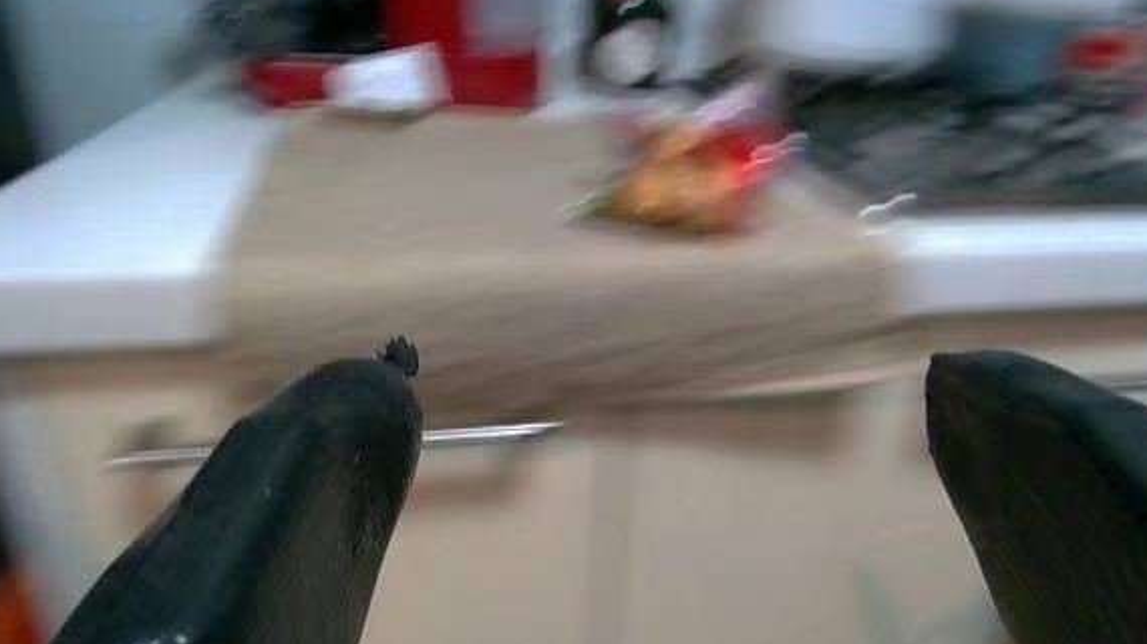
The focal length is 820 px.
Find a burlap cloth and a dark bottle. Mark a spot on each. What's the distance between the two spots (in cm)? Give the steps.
Burlap cloth: pixel (423, 230), depth ≈ 40.4 cm
Dark bottle: pixel (628, 27), depth ≈ 77.0 cm
Offset across the image ≈ 25.0 cm
Depth offset = 77.0 - 40.4 = 36.6 cm
Distance = √(offset across the image² + depth offset²) = √(25.0² + 36.6²) = 44.3 cm
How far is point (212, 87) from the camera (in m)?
0.734
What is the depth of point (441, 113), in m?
0.641
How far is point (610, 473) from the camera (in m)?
0.453
